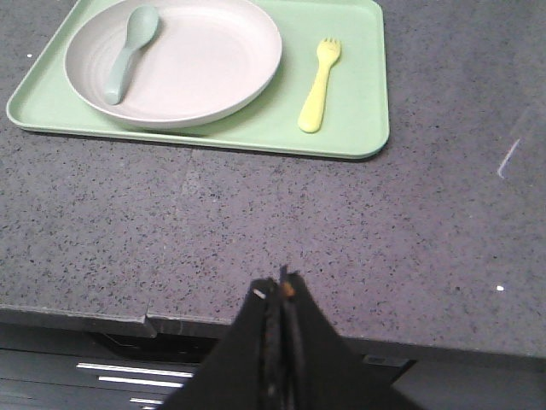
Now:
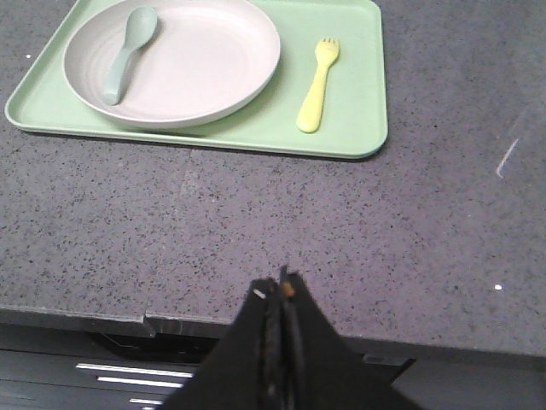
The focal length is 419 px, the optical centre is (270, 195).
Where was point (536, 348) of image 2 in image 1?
[537, 350]
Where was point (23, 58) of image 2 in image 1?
[24, 57]
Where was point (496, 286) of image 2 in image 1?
[498, 287]
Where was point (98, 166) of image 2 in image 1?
[99, 165]
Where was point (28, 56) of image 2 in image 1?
[29, 56]
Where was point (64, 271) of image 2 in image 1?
[65, 270]
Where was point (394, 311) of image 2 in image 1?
[396, 312]
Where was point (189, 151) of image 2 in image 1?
[191, 151]
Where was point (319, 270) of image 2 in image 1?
[320, 270]
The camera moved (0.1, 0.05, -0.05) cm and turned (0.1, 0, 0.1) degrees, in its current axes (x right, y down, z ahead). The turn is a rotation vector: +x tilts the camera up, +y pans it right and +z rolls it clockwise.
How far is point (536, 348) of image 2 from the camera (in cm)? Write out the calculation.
Same point in image 1: (537, 350)
Lens distortion: small
With the camera's turn undone = (537, 350) rotated by (-0.1, 0, -0.1) degrees = (537, 350)
Parallax in y = 350 - 348 = 2 px, too small to triangulate
Depth: about 29.1 cm
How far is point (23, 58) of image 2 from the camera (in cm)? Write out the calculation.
Same point in image 1: (24, 57)
Lens distortion: small
With the camera's turn undone = (24, 57) rotated by (-0.1, 0, -0.1) degrees = (24, 58)
Parallax in x = 24 - 23 = 1 px, too small to triangulate
Depth: about 48.2 cm
